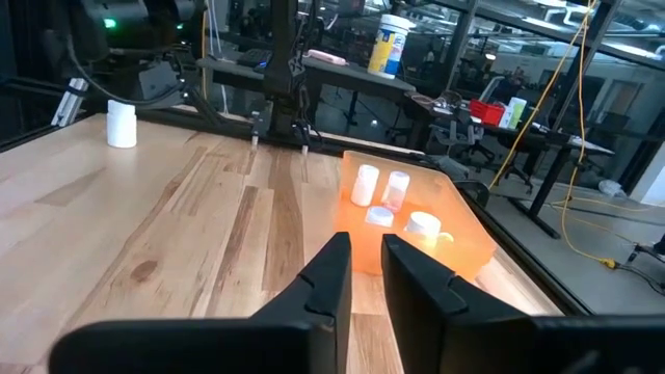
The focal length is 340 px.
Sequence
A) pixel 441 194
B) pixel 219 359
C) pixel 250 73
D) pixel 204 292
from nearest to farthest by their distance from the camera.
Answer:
pixel 219 359 → pixel 204 292 → pixel 441 194 → pixel 250 73

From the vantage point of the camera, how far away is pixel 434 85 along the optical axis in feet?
11.283

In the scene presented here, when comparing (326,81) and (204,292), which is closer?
(204,292)

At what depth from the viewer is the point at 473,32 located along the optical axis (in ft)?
11.624

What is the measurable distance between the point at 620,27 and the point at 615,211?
2.044 metres

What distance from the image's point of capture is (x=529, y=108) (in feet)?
8.749

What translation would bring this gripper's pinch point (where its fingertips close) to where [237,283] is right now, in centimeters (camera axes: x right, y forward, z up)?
(-10.9, 22.1, -7.5)

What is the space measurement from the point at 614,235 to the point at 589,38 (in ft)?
7.001

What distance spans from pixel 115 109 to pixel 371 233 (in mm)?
448

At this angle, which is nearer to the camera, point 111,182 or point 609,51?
point 111,182

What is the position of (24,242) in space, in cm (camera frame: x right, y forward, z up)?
(-29.2, 30.9, -5.1)

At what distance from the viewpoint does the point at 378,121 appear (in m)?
3.360

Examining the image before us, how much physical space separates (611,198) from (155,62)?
203.22 inches

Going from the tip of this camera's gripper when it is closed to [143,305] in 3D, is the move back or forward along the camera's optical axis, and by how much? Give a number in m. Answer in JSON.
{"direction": "forward", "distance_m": 0.169}

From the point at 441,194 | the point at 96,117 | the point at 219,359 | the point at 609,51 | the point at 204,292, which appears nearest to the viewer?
the point at 219,359

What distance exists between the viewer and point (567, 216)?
3302mm

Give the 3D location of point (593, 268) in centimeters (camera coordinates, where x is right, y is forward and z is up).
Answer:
(188.3, 245.2, -59.4)

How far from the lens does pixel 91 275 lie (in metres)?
0.293

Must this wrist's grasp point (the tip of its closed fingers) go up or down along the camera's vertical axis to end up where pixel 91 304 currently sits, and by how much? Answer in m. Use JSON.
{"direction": "down", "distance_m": 0.075}

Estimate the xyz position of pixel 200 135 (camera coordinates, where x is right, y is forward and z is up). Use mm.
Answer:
(-280, 680, 106)

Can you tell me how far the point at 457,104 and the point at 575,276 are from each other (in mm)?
1529

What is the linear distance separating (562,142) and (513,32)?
4.957 feet

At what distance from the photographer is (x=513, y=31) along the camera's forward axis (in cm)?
352.7

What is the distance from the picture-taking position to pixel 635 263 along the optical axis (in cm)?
268.5

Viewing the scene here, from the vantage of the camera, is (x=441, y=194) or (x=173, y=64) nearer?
(x=173, y=64)

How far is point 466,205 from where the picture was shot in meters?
0.485

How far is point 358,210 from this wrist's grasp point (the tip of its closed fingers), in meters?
0.431
